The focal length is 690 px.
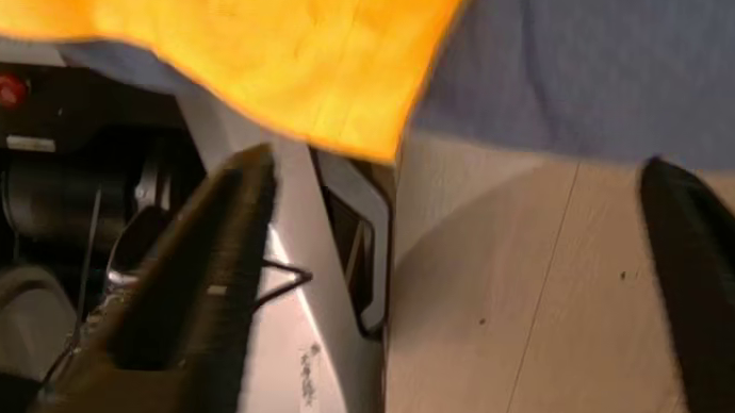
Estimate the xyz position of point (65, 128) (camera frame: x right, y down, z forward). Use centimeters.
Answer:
(-26.5, -6.9, 62.3)

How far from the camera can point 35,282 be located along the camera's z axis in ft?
1.53

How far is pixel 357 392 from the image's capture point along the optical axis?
724 millimetres

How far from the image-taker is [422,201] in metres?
0.87

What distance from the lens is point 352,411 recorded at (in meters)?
0.73

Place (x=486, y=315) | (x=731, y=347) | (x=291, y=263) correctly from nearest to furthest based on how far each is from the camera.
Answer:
(x=731, y=347)
(x=291, y=263)
(x=486, y=315)

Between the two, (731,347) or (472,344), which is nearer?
(731,347)

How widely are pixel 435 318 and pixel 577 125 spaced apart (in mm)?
825

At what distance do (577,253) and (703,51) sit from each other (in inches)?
30.16

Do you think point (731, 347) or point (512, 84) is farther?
point (512, 84)

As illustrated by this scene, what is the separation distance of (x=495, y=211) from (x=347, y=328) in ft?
0.91

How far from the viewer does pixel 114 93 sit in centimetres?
59.7

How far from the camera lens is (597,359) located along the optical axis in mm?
964

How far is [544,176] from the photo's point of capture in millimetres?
821

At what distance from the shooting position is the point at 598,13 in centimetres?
13.8

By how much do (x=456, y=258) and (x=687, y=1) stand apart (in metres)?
0.79

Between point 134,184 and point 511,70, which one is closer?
point 511,70

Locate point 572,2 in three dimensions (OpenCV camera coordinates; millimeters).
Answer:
(41, -41, 137)

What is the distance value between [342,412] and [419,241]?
0.27 metres

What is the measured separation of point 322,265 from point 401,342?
40.9 centimetres

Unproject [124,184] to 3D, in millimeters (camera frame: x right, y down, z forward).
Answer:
(-230, -21, 671)

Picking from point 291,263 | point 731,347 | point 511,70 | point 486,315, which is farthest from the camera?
point 486,315

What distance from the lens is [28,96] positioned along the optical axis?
61.1 centimetres
